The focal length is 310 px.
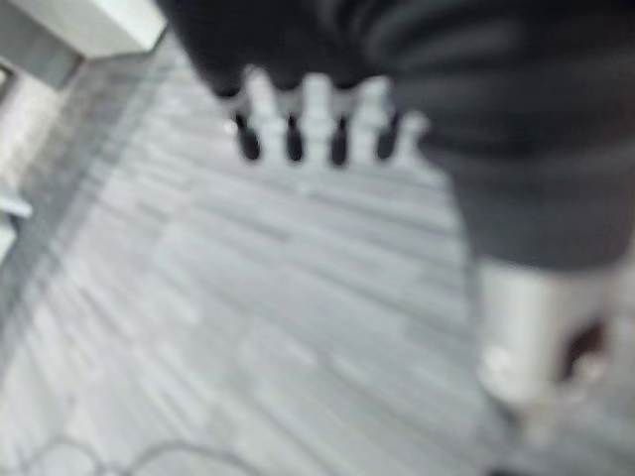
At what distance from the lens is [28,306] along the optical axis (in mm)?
1079

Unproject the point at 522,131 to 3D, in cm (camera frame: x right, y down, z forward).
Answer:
(3.8, -2.5, 6.0)

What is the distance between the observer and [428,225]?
510 mm

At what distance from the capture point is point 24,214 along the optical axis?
1382 millimetres

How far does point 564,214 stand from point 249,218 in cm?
69.6

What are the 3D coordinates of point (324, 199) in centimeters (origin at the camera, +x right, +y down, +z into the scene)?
(0.2, -11.9, 63.0)

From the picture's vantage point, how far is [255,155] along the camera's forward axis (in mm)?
150

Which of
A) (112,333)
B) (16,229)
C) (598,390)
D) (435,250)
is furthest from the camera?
(16,229)

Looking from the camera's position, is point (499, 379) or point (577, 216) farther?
point (499, 379)

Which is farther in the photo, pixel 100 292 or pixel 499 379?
pixel 100 292

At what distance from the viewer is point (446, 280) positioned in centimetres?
46.7

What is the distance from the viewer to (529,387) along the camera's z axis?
0.370ft

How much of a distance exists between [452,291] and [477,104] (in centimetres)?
43.6

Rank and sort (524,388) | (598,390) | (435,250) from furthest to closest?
1. (435,250)
2. (598,390)
3. (524,388)

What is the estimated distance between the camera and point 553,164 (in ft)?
0.21

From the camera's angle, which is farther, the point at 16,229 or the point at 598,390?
the point at 16,229

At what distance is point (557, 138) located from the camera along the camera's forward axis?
0.195 feet

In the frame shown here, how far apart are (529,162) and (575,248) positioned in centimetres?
2.9

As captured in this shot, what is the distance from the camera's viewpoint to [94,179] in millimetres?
1160

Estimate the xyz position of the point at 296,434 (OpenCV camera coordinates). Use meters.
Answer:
(-0.044, 0.281, 0.497)

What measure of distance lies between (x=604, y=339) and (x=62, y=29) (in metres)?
2.32

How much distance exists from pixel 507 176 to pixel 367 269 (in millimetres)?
470

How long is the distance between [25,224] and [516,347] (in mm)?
1840
